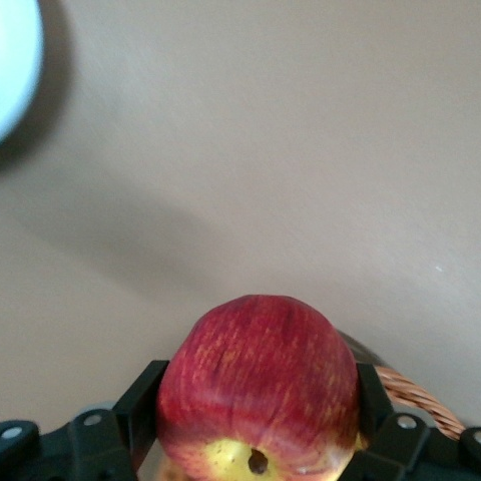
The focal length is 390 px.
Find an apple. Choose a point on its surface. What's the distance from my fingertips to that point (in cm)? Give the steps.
Where the fingertips would meet: at (262, 391), depth ≈ 16.4 cm
Apple: at (258, 396), depth ≈ 11.2 cm
Ahead = object depth − fingertip depth = 11.2 − 16.4 = -5.2 cm
Right of the fingertips ≈ 0.2 cm
Down from the fingertips ≈ -1.8 cm
Straight-line distance = √(ahead² + right² + down²) = √((-5.2)² + 0.2² + (-1.8)²) = 5.5 cm
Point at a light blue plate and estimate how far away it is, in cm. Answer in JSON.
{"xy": [1, 29], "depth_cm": 27.3}
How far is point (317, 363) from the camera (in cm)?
12.5
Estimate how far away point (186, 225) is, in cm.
31.1
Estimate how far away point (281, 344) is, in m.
0.12
